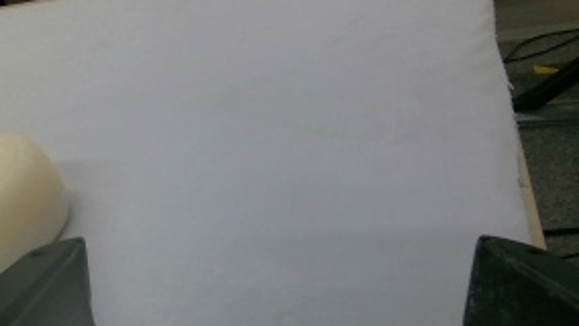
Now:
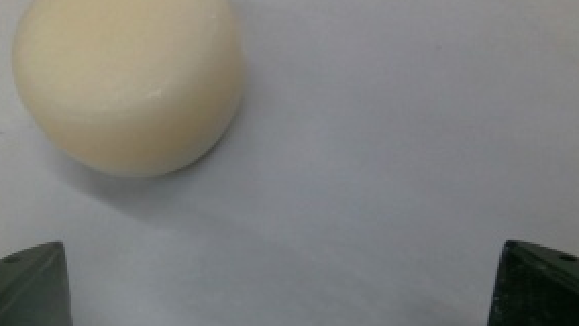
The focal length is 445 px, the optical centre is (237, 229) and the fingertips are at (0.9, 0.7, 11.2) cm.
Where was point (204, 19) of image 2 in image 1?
[20, 150]
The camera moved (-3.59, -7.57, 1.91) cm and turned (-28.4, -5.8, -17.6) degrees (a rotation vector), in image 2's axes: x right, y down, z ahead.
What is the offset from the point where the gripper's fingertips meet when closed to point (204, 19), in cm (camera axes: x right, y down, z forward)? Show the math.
In image 1: (20, 150)
Lens distortion: small
Without the rotation = (20, 150) rotated by (28.4, 5.8, 17.6) degrees = (100, -190)
Parallax in y = -190 - 19 = -209 px
Pixels from centre = -190 - 229 = -419 px
Depth = (focal length * move down - pixels from centre * move ahead) / parallax = (445 * (-7.57) - (-419) * 1.91) / (-209) = (-3368.65 - (-800.29)) / (-209) = -2568.36 / (-209) = 12.3 cm
Right of the camera = (x - centre x) * depth / focal length = (204 - 237) * 12.3 / 445 = -0.9 cm
Down from the camera = (y - centre y) * depth / focal length = (19 - 229) * 12.3 / 445 = -5.8 cm
From the fingertips = (right, down, depth) - fingertips = (-0.9, -5.8, 12.3) - (0.9, 0.7, 11.2) = (-1.8, -6.5, 1.1) cm
Would closing now pinch that exact spot? no
